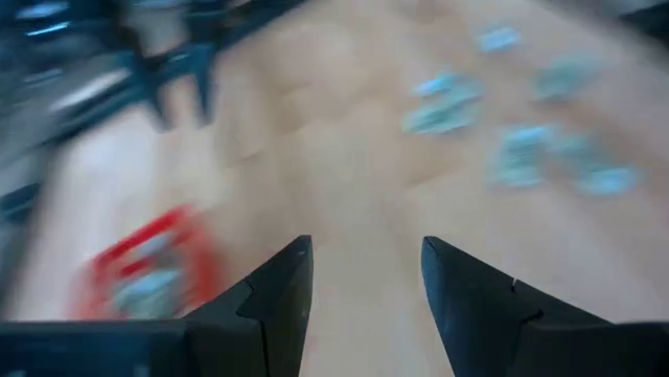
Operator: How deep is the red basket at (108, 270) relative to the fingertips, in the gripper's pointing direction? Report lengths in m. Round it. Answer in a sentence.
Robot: Projected onto the approach axis, the distance from the fingertips to the red basket at (108, 270) comes to 0.17 m.
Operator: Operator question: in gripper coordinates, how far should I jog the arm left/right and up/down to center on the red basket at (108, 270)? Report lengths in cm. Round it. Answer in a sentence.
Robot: The sideways and vertical offset from the gripper's axis to the red basket at (108, 270) is 22 cm to the left and 12 cm down.
